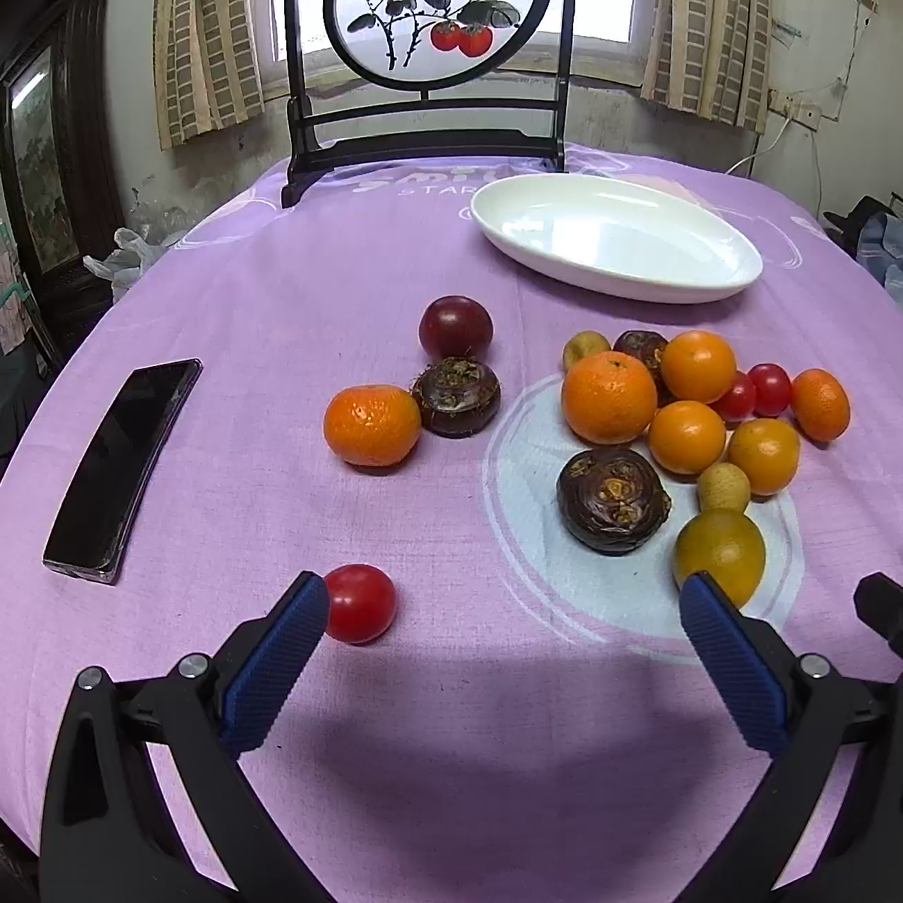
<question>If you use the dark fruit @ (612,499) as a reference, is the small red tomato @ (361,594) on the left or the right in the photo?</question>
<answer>left</answer>
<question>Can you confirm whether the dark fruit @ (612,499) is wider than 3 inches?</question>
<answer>no</answer>
